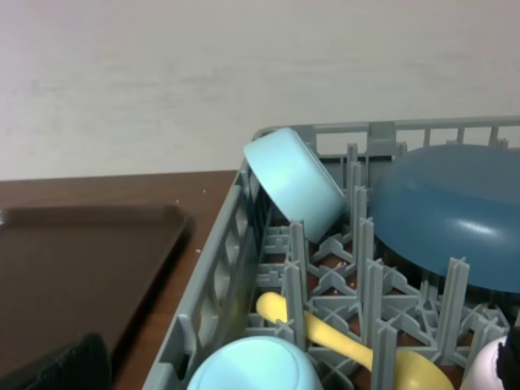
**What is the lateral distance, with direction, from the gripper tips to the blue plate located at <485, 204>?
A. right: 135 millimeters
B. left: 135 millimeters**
A

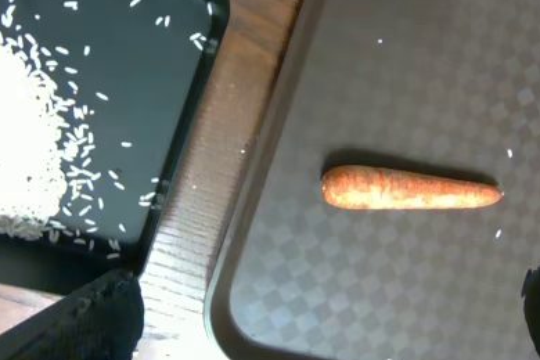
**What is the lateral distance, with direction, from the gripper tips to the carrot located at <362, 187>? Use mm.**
right: 20 millimeters

